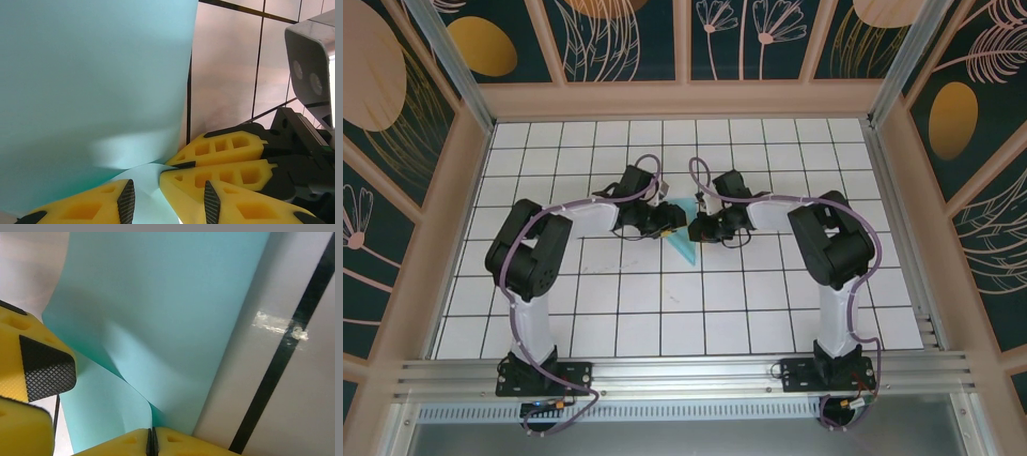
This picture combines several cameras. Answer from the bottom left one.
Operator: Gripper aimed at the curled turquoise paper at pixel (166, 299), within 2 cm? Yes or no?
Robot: no
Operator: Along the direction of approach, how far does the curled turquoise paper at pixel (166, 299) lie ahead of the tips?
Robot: Approximately 1.5 cm.
